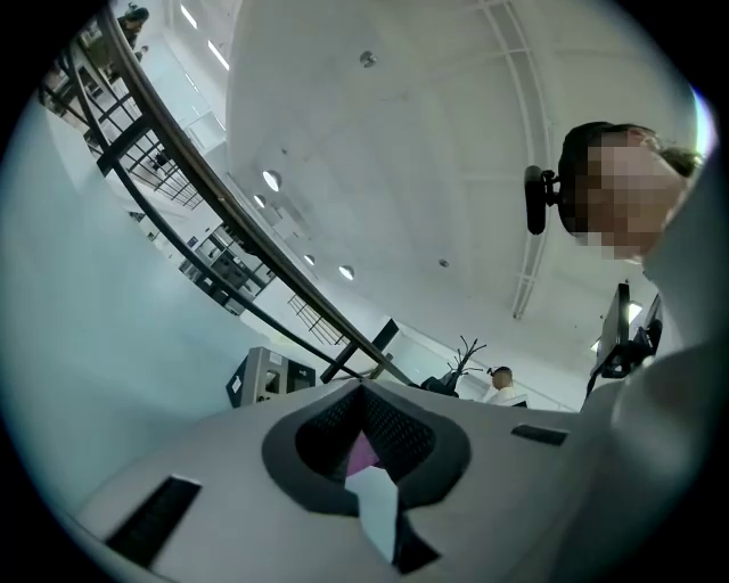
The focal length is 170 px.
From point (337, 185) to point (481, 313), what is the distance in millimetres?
4294

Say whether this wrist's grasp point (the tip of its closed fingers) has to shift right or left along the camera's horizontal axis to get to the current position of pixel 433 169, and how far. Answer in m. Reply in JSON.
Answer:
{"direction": "right", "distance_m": 1.035}

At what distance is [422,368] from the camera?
4.748 meters

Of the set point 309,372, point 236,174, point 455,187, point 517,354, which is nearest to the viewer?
point 309,372

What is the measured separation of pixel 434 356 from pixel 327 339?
3322mm

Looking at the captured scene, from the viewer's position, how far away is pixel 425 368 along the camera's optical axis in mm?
4715

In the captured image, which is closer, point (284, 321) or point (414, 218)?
point (414, 218)

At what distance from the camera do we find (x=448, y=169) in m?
2.063

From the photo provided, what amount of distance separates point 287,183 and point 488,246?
5.094 metres

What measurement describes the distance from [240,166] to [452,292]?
6.996 m

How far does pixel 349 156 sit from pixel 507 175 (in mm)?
2647

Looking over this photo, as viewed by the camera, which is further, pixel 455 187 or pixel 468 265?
pixel 468 265

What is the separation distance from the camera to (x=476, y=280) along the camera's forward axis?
3.185m

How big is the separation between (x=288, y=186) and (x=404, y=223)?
349.8 cm

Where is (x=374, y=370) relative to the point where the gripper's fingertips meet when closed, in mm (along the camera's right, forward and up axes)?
(234, 3884, -1927)

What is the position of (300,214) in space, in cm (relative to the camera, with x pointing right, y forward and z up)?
(-206.9, 513.2, 243.9)

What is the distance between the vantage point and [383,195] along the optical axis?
3.103 m

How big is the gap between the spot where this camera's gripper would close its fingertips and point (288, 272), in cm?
65.1

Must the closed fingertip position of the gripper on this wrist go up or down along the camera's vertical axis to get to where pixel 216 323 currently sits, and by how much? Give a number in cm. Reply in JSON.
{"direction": "down", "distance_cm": 3.6}

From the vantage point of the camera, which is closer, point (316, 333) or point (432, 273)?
point (432, 273)

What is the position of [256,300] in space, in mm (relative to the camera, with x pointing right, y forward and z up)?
(-4062, 5922, -383)

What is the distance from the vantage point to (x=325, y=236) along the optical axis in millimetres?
5275

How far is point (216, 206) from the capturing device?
435 millimetres

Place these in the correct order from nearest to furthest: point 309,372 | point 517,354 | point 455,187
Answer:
point 309,372, point 455,187, point 517,354

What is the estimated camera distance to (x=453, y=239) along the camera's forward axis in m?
2.885

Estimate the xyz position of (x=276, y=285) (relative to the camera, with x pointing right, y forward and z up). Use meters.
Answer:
(-3.429, 6.303, 0.185)

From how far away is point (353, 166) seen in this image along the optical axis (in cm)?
292.0
